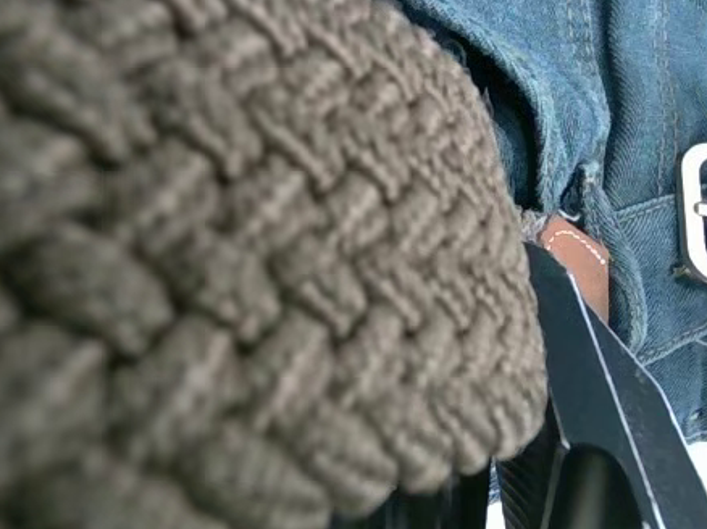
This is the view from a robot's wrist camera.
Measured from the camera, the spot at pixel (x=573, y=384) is 2.5 inches away.
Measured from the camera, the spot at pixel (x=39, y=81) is 1.7 inches away.
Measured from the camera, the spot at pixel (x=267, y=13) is 2.2 inches away.
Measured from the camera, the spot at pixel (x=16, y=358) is 1.7 inches away.
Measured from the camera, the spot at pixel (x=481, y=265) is 2.4 inches away.
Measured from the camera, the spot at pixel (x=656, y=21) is 6.9 inches away.
